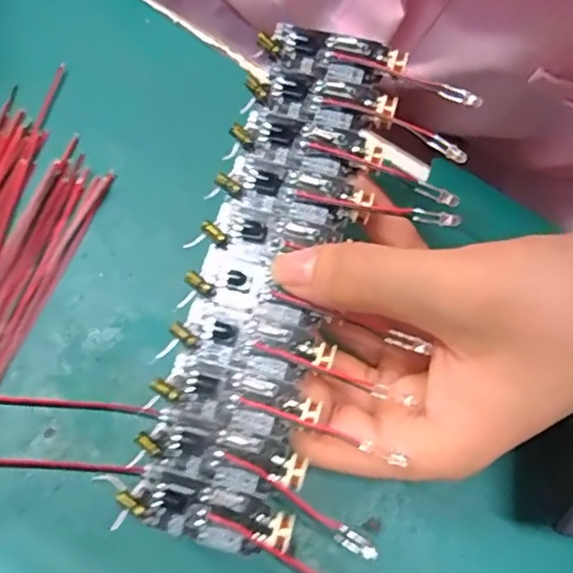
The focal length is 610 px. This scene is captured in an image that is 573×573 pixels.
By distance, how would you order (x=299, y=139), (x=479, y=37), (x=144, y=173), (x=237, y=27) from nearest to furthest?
(x=299, y=139) → (x=479, y=37) → (x=144, y=173) → (x=237, y=27)

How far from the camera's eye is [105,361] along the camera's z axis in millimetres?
220

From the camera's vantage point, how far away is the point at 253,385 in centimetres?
17.4

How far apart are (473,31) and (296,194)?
9.2cm

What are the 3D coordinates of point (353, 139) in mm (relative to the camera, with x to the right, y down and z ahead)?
(21, -45, 190)

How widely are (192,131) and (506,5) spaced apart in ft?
0.402

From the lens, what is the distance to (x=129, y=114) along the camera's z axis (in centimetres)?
25.2

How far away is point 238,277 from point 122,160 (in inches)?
3.70

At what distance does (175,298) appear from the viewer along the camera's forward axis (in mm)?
229

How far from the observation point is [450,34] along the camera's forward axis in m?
0.222

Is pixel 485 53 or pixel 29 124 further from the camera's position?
pixel 29 124

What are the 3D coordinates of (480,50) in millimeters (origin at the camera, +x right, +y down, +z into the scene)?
(68, -83, 216)

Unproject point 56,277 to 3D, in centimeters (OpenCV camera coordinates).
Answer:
(-8.5, -0.3, 22.8)

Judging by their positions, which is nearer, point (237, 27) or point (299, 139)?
point (299, 139)

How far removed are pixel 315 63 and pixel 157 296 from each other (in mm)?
100

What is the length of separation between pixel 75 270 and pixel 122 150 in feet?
0.173

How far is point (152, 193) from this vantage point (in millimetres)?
239

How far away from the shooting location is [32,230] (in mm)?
232

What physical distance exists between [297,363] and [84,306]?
94mm

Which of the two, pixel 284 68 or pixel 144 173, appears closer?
pixel 284 68

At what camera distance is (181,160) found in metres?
0.243

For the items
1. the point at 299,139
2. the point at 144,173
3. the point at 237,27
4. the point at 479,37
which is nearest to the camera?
the point at 299,139

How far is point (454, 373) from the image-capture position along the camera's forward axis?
0.534ft
